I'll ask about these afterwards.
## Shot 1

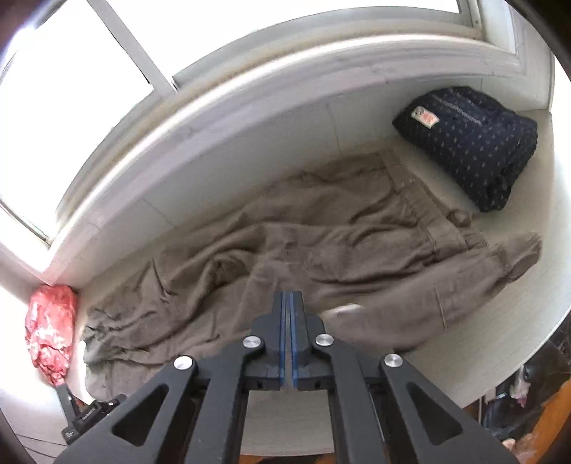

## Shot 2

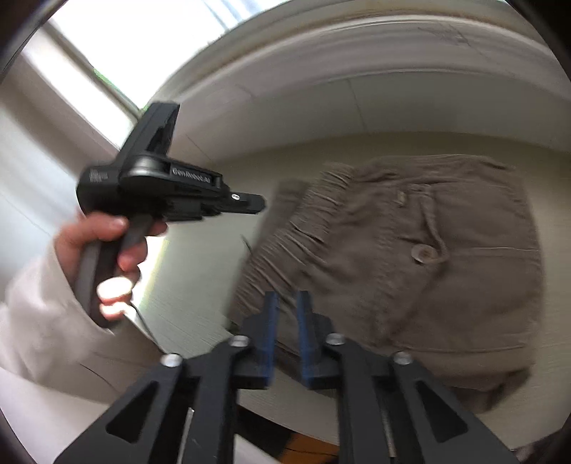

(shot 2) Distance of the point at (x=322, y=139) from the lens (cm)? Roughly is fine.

42

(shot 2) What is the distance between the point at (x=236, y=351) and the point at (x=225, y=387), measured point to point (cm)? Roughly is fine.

2

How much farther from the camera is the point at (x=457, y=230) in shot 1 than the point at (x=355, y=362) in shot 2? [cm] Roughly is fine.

12

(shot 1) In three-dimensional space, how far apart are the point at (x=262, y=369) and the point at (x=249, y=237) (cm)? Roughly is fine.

20

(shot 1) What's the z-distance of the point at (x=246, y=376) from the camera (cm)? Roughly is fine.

6

